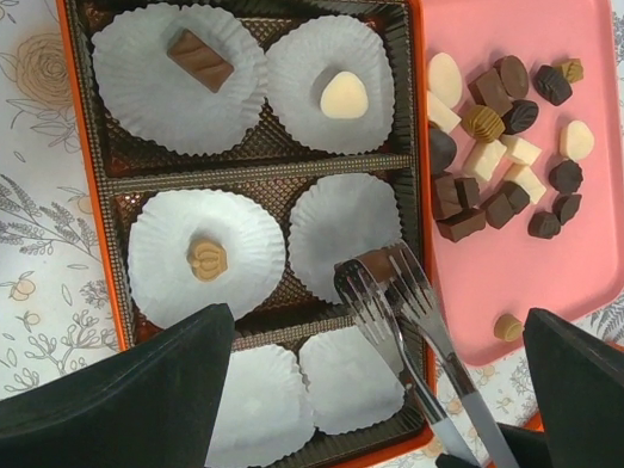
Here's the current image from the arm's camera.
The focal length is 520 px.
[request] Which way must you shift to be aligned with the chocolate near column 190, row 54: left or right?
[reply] Left
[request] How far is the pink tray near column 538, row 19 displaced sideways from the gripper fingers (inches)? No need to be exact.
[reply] Right by 5 in
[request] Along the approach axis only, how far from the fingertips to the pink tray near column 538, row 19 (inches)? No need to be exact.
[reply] Approx. 13 in
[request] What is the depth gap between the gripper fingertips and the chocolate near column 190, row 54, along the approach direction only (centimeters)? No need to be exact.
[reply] Approx. 20 cm
